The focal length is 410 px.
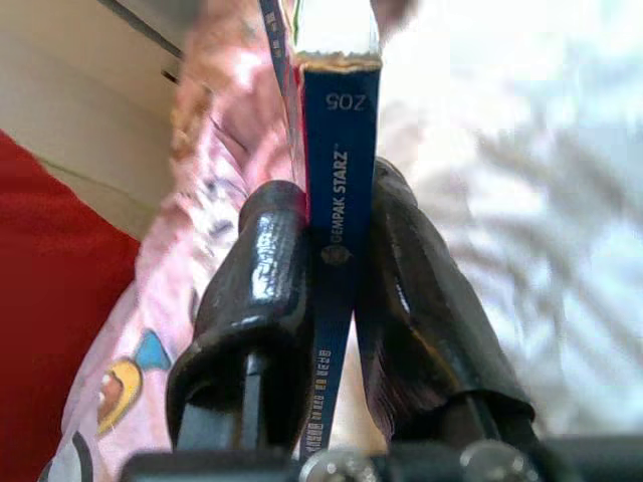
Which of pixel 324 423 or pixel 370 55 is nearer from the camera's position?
pixel 370 55

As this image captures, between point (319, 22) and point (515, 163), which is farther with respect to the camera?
point (515, 163)

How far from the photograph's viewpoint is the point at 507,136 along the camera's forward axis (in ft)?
0.872

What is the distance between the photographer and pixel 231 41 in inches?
33.84

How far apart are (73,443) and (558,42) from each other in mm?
579

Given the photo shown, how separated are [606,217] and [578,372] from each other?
0.079 metres

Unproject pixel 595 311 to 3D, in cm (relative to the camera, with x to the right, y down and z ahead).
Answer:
(12.9, 3.5, 18.5)

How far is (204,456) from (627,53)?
0.293 meters

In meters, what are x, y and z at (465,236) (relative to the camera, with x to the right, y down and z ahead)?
(0.095, 0.000, 0.258)

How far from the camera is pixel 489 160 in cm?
26.8

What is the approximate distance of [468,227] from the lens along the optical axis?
259 mm

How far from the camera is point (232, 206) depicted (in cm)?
42.5

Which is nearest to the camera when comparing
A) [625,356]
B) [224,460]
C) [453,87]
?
[224,460]

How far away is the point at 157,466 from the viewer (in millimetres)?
49

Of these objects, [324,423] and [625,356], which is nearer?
[324,423]

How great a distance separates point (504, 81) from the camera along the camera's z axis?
286mm

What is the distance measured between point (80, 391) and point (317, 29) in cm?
59.5

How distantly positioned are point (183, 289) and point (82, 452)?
0.199 metres

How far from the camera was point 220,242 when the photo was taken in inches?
15.21

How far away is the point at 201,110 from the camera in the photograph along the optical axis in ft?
2.718

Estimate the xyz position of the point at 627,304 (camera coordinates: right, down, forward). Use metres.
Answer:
(0.138, 0.030, 0.177)

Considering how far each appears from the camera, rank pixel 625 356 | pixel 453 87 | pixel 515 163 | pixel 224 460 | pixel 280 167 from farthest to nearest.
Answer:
pixel 280 167, pixel 453 87, pixel 515 163, pixel 625 356, pixel 224 460

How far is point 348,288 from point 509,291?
0.576 feet
